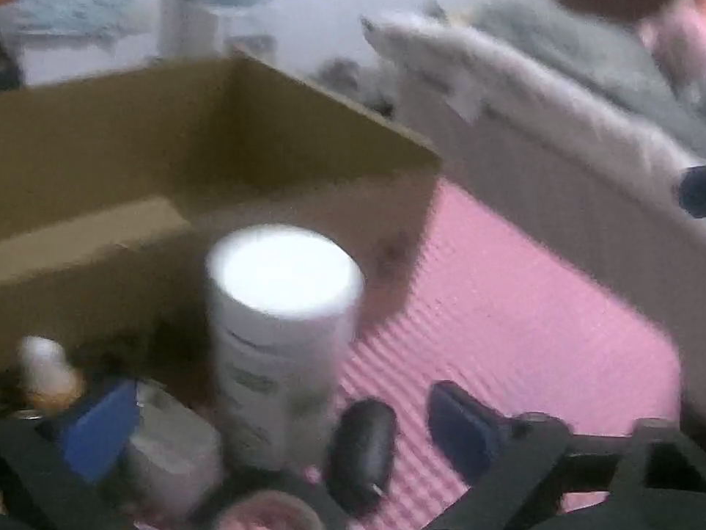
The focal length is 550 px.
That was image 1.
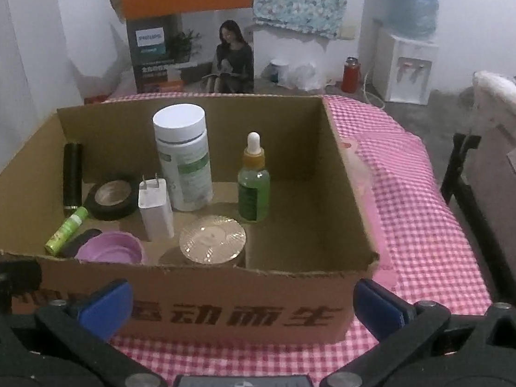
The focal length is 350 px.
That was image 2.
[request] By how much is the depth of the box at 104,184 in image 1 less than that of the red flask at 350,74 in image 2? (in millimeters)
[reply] 1197mm
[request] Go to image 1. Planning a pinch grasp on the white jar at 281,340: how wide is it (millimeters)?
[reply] 49mm
